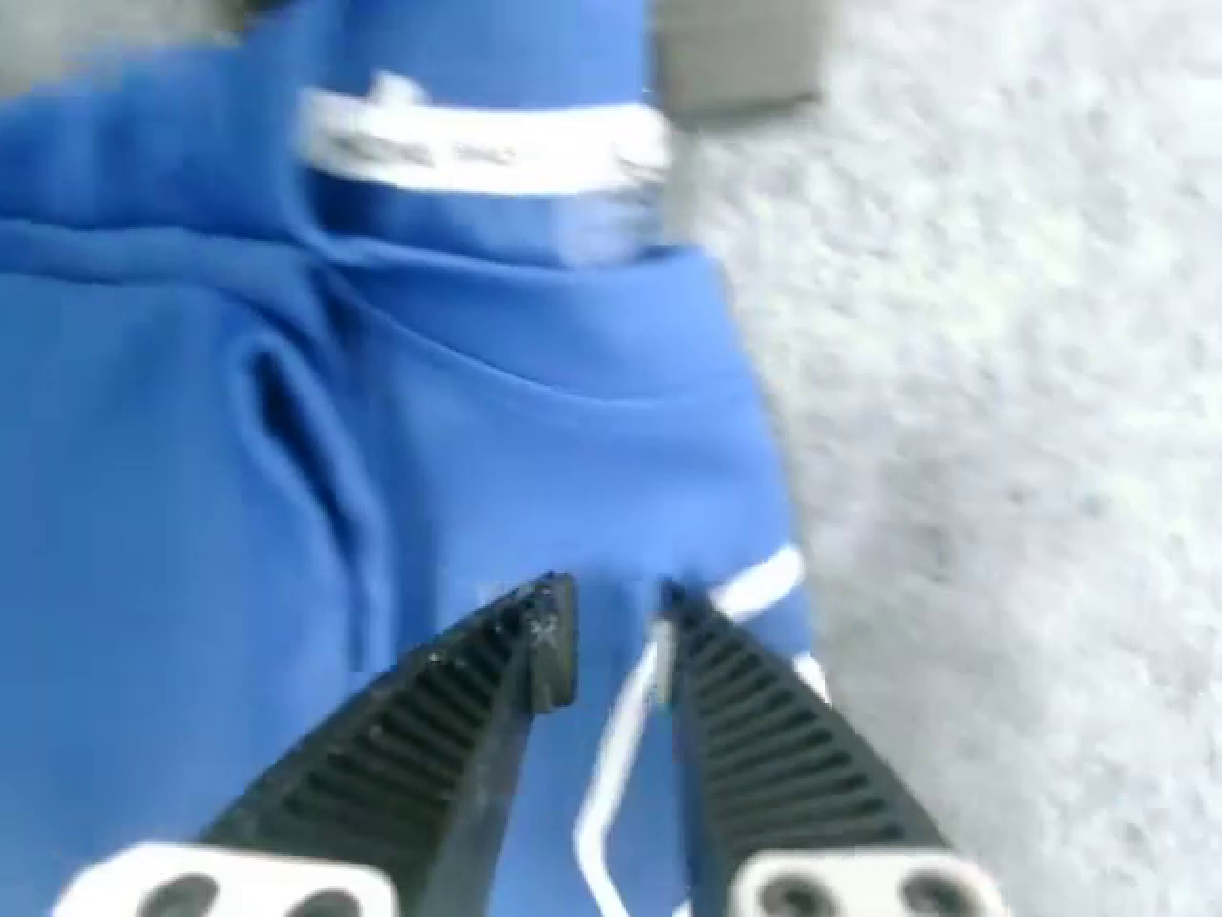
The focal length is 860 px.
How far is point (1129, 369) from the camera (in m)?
0.17
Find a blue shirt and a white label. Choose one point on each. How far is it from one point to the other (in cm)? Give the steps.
Blue shirt: pixel (316, 409), depth ≈ 13.9 cm
White label: pixel (388, 138), depth ≈ 13.4 cm
Gap in the image plane ≈ 4.3 cm
Depth gap = 13.9 - 13.4 = 0.5 cm
Straight-line distance = √(gap in the image plane² + depth gap²) = √(4.3² + 0.5²) = 4.3 cm
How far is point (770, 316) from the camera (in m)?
0.16
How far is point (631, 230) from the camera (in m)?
0.14
